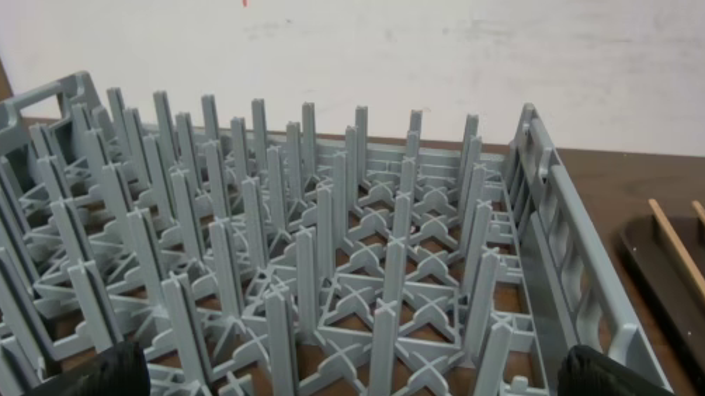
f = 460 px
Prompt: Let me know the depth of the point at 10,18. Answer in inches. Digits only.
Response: 23.4

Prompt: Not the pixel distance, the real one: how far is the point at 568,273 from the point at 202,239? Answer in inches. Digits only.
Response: 10.2

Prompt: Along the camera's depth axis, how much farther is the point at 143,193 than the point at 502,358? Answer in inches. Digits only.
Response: 8.6

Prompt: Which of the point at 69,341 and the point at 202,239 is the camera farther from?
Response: point at 202,239

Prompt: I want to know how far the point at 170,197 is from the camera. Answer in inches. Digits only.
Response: 16.0

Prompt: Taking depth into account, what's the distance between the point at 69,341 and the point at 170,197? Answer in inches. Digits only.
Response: 6.0

